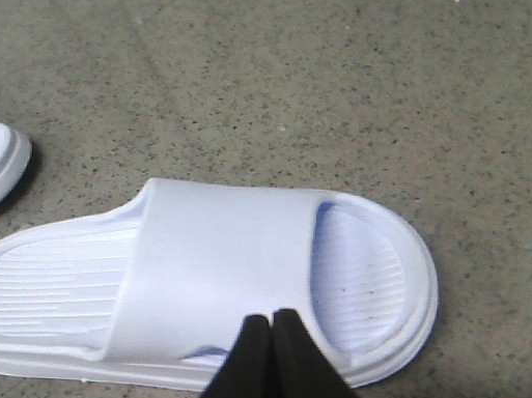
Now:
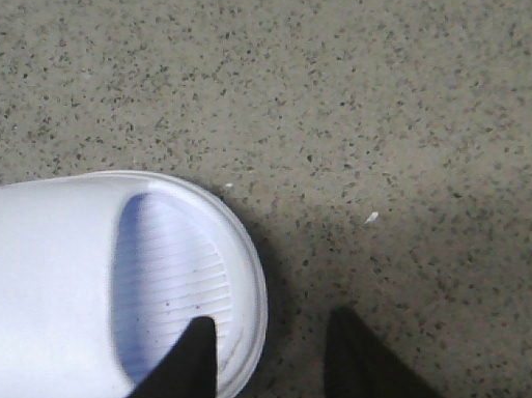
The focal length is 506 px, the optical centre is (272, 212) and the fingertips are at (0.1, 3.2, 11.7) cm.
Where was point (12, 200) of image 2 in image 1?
[238, 193]
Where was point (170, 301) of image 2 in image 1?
[346, 288]
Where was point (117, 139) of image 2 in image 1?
[303, 173]
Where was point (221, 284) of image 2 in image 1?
[394, 274]
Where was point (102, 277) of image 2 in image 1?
[305, 247]
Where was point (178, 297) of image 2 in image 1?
[354, 286]
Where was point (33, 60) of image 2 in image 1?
[242, 117]
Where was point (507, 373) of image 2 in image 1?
out of view
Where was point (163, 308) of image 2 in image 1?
[339, 293]
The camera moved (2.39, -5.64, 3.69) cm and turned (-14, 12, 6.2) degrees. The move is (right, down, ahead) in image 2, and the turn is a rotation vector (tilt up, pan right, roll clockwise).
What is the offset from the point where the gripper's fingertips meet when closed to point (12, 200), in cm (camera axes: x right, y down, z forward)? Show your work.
Same point in image 1: (238, 193)
Lens distortion: small
Corrected for the turn = (238, 193) rotated by (14, -12, -6.2) degrees = (115, 72)
Parallax in y = 72 − 200 = -128 px
Pixels from centre = 72 − 212 = -140 px
Depth = (focal length × move down − pixels from centre × move ahead) ÷ parallax = (506 × (-5.64) − (-140) × 3.69) ÷ (-128) = (-2853.84 − (-516.6)) ÷ (-128) = -2337.24 ÷ (-128) = 18.3 cm
Right of the camera ≈ -9.3 cm
Down from the camera ≈ -0.4 cm
From the fingertips = (right, down, depth) − fingertips = (-9.3, -0.4, 18.3) − (0.1, 3.2, 11.7) = (-9.4, -3.6, 6.6) cm
Between the fingers? no
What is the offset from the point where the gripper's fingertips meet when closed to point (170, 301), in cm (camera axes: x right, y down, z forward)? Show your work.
Same point in image 1: (346, 288)
Lens distortion: small
Corrected for the turn = (346, 288) rotated by (14, -12, -6.2) degrees = (240, 161)
Parallax in y = 161 − 301 = -140 px
Pixels from centre = 161 − 212 = -51 px
Depth = (focal length × move down − pixels from centre × move ahead) ÷ parallax = (506 × (-5.64) − (-51) × 3.69) ÷ (-140) = (-2853.84 − (-188.19)) ÷ (-140) = -2665.65 ÷ (-140) = 19.0 cm
Right of the camera = (x − centre x) × depth ÷ focal length = (170 − 272) × 19.0 ÷ 506 = -3.8 cm
Down from the camera = (y − centre y) × depth ÷ focal length = (301 − 212) × 19.0 ÷ 506 = 3.3 cm
From the fingertips = (right, down, depth) − fingertips = (-3.8, 3.3, 19.0) − (0.1, 3.2, 11.7) = (-3.9, 0.1, 7.3) cm
Between the fingers? no
